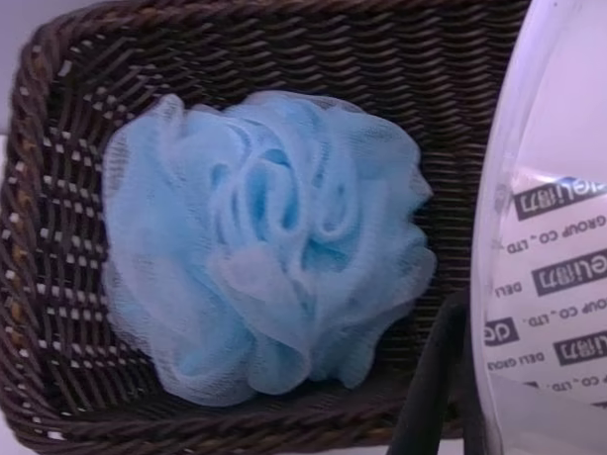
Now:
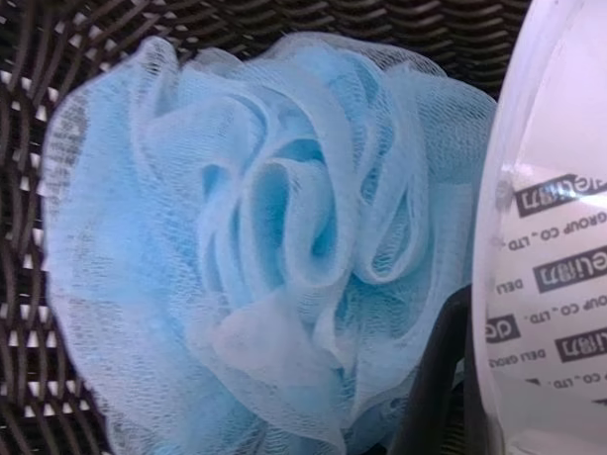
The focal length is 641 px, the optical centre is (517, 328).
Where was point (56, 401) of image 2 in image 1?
[92, 357]
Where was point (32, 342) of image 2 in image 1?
[74, 315]
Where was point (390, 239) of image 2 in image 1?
[333, 213]
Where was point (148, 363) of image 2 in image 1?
[178, 295]
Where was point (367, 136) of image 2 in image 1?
[315, 150]
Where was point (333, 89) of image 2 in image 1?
[291, 121]
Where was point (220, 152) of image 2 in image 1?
[223, 156]
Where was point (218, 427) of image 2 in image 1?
[224, 340]
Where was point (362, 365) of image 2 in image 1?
[320, 290]
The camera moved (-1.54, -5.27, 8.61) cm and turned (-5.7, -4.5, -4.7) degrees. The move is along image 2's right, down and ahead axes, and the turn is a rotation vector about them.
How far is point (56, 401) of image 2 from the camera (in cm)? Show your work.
Match in image 1: (92, 357)
Lens distortion: too large to triangulate
Depth by eye ~ 20.1 cm
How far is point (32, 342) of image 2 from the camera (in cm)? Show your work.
Match in image 1: (74, 315)
Lens distortion: too large to triangulate
Depth by eye ~ 20.0 cm
